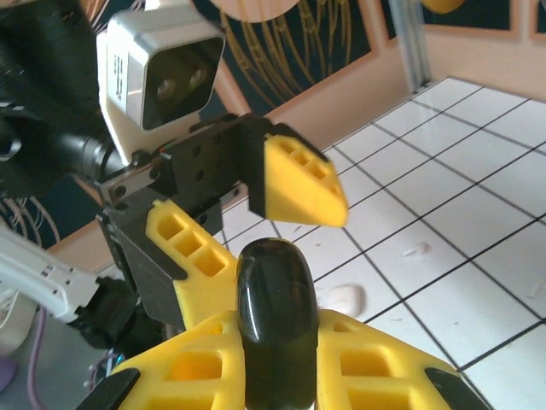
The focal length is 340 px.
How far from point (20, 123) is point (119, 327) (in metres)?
0.366

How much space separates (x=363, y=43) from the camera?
745mm

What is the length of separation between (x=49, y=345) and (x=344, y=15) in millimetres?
921

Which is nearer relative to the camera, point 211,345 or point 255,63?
point 211,345

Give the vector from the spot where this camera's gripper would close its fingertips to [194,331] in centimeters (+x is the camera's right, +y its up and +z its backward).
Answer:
(-2.0, 0.6, 1.5)

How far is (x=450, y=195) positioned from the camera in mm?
512

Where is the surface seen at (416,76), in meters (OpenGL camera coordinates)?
(0.348, 0.319, -0.809)

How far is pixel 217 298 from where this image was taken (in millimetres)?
129

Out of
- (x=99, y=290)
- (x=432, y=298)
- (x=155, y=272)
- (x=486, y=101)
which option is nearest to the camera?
(x=155, y=272)

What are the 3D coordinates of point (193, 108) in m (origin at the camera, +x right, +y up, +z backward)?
(-0.038, 0.048, -0.159)

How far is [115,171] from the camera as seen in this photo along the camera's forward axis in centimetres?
17.2

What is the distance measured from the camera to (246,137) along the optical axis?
0.197 metres

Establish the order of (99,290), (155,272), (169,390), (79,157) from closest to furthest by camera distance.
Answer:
(169,390) < (155,272) < (79,157) < (99,290)

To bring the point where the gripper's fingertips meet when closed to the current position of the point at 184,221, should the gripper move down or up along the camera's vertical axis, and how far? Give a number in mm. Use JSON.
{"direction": "up", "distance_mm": 29}

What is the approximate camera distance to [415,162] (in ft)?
1.957

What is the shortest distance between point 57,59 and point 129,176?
0.081 m

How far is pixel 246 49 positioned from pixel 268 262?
27.03 inches

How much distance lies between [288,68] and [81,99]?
0.598 m

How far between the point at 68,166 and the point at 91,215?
0.601 m

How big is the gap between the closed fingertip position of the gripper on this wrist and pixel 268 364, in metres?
0.018

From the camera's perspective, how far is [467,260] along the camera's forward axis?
1.402ft

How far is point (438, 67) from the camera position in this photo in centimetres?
76.0

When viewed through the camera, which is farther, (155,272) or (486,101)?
(486,101)

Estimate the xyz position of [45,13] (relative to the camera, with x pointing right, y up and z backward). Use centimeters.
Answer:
(-11.4, 9.8, -16.8)

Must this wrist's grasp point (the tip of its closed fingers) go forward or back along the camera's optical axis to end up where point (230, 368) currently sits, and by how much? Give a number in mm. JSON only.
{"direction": "back", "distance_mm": 30}

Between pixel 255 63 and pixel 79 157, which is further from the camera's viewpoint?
pixel 255 63

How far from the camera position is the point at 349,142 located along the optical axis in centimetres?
73.6
